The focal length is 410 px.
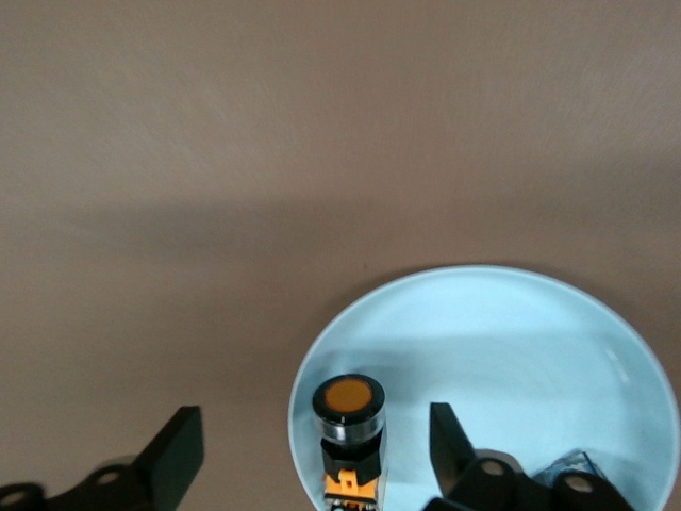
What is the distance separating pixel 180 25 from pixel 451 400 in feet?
0.77

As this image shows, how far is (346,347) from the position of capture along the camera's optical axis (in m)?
0.22

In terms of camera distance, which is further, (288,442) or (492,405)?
(288,442)

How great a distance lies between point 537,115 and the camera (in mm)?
181

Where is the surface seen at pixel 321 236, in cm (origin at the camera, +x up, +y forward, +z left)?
(1.2, 21.1, 1.1)

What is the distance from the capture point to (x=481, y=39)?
178 millimetres

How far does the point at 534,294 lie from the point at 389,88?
11.7cm

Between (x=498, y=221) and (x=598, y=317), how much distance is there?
0.201 feet

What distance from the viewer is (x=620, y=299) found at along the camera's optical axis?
19.3 centimetres

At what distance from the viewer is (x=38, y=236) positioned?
24.2cm

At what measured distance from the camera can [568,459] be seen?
0.691 ft

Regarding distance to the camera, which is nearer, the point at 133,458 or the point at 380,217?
the point at 380,217

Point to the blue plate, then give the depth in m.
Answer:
(531,363), 0.204 m

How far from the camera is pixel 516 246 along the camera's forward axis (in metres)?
0.20

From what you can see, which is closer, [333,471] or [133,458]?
[333,471]

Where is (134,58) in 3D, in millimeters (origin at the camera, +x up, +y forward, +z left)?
(103, 208, 106)

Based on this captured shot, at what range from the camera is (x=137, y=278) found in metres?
0.24

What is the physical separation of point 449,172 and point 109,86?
0.592ft
